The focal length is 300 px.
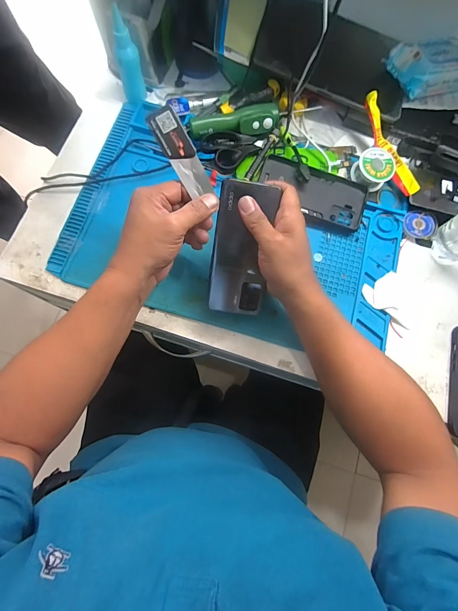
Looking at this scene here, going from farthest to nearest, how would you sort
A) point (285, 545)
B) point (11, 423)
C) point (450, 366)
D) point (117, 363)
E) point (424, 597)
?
1. point (117, 363)
2. point (450, 366)
3. point (11, 423)
4. point (285, 545)
5. point (424, 597)

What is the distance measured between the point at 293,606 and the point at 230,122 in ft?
1.776

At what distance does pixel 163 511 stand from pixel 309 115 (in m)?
0.586

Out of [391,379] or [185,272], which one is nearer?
[391,379]

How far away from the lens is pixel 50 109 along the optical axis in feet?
2.268

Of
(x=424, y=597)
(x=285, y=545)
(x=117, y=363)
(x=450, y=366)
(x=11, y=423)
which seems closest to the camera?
(x=424, y=597)

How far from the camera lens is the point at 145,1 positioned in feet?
1.516

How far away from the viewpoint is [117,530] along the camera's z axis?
231 millimetres

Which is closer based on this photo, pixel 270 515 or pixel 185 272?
pixel 270 515

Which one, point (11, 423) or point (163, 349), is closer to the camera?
point (11, 423)

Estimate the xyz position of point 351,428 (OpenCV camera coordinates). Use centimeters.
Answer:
(14.3, 14.4, 35.1)

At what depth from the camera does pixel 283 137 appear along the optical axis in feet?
1.517

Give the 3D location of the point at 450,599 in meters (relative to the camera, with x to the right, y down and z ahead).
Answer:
(0.157, 0.208, 0.213)

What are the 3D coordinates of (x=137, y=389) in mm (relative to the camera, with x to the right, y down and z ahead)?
(-174, 159, 568)

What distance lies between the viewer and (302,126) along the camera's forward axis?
0.501m

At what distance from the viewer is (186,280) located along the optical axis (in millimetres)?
423

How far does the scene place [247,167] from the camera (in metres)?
0.450

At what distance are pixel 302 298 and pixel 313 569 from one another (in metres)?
0.238

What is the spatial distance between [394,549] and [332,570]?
0.058 meters

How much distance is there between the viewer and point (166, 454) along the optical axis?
1.178 ft

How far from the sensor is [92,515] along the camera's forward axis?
246mm

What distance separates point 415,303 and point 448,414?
15.0 centimetres

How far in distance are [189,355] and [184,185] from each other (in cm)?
25.6
